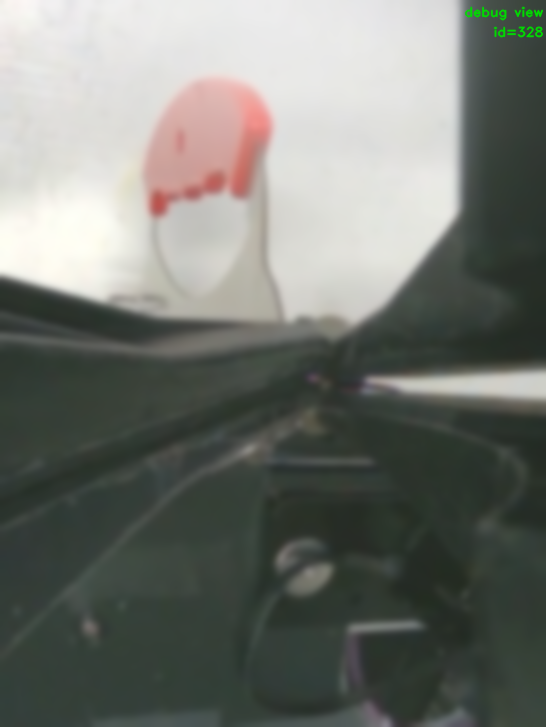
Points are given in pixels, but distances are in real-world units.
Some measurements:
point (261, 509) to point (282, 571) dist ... 3.1 cm
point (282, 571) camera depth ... 38.2 cm
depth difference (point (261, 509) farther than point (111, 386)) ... 28.9 cm
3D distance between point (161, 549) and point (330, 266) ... 15.4 cm
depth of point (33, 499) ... 8.6 cm
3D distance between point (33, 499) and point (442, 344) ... 4.8 cm
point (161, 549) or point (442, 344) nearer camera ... Point (442, 344)
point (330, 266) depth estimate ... 36.6 cm
